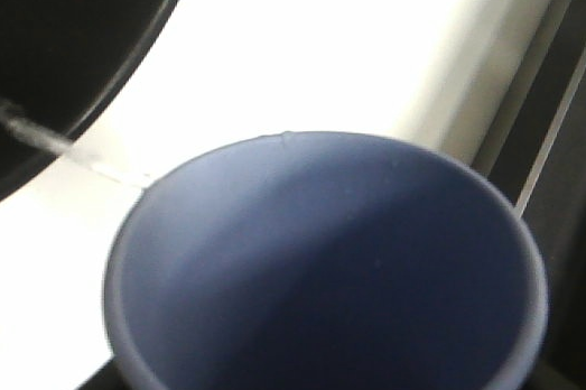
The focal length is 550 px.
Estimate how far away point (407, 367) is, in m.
0.15
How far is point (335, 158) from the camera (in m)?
0.13
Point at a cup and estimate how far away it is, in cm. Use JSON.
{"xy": [326, 325], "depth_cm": 15.7}
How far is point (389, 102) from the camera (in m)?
0.39
